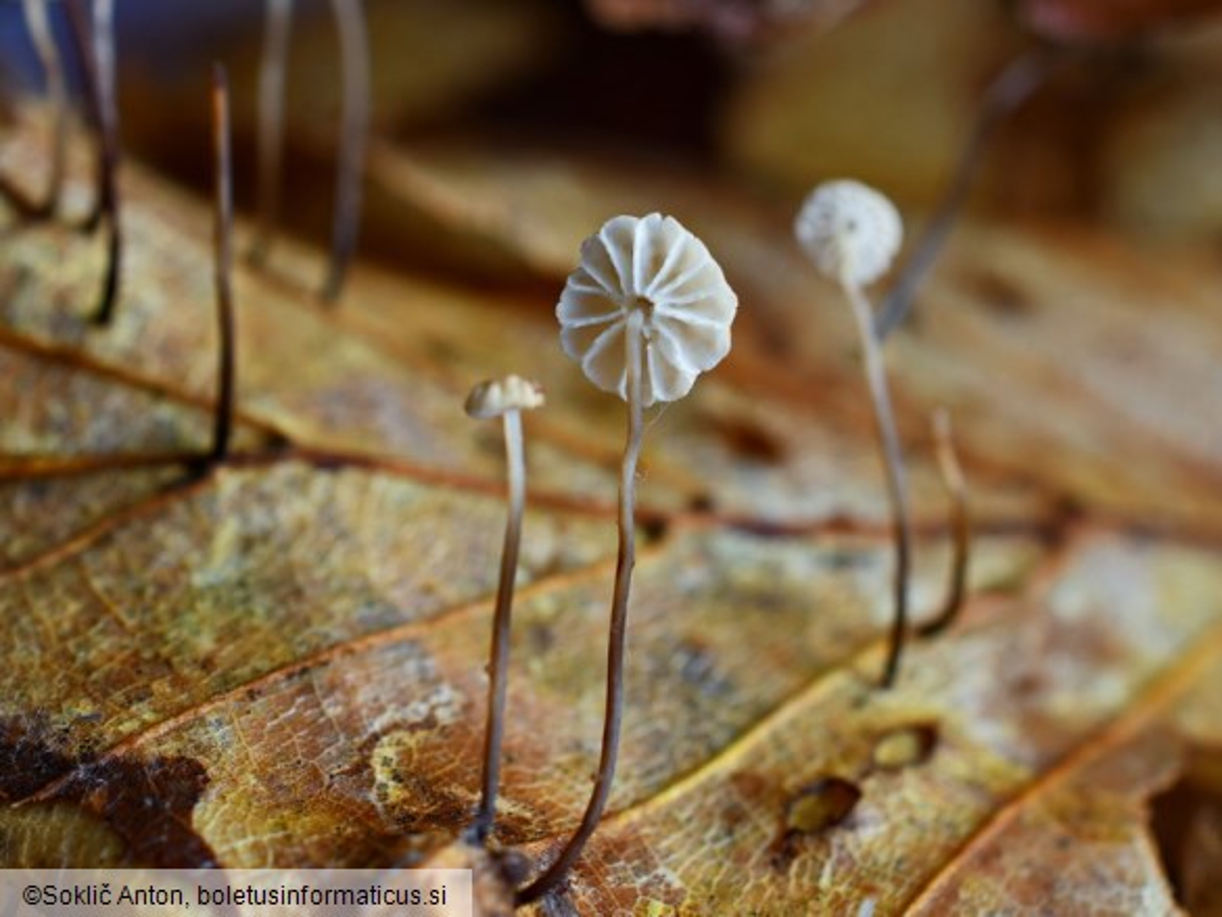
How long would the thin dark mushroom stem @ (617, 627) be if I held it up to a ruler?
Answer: about 2.6 cm
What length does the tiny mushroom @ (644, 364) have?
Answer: about 3.1 cm
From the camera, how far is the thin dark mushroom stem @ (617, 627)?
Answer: about 9.2 cm
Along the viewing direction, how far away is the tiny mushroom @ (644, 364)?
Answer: about 9.9 cm
